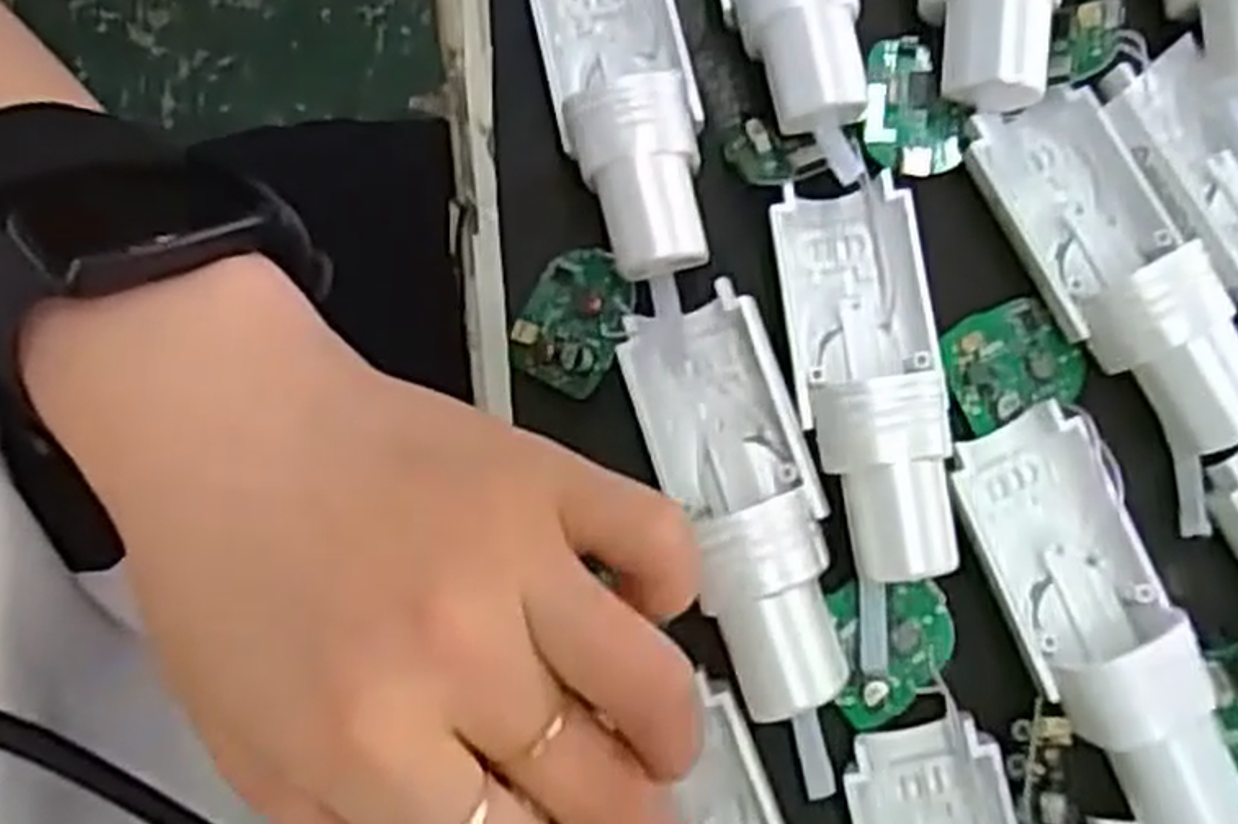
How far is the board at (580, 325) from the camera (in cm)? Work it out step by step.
Edge pixels: (608, 252), (532, 380)
Physical size ≈ 3.6 cm
Size in the image = √((608 - 532)² + (380 - 252)²) = 149 px
Focal length ≈ 1170 px
Distance from the camera = focal length × physical size / size in the image = 1170 × 3.6 / 149 = 28.3 cm
